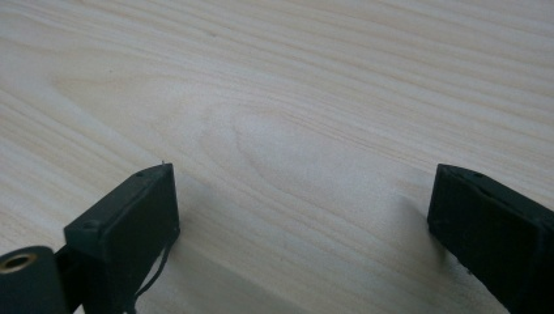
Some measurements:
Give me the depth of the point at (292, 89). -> 127mm.
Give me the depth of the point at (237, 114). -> 121mm.
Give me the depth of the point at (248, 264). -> 94mm.
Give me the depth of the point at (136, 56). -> 137mm.
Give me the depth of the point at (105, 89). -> 128mm.
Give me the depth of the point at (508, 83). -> 128mm.
